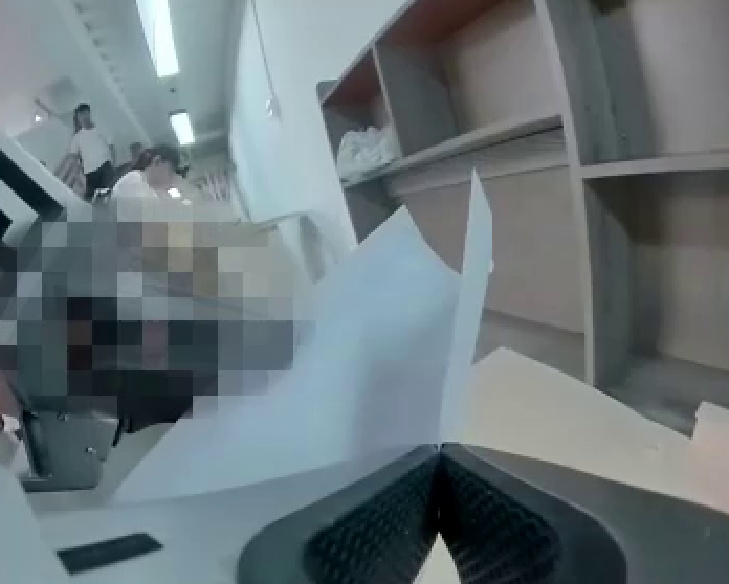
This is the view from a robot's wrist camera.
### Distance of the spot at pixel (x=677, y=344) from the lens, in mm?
288 mm.

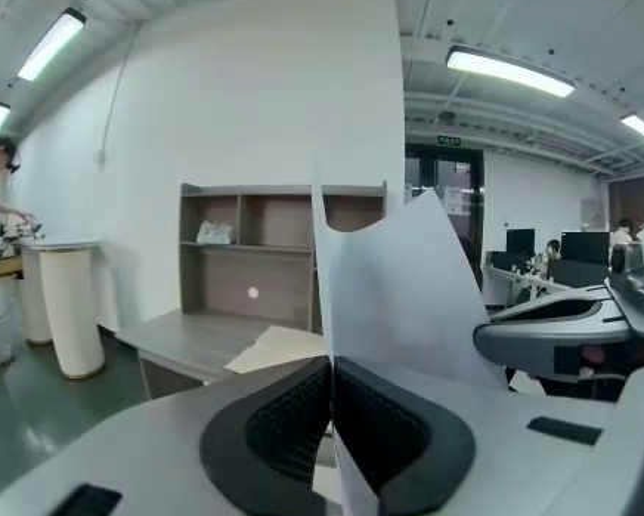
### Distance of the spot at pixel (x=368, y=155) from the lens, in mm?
867 mm.

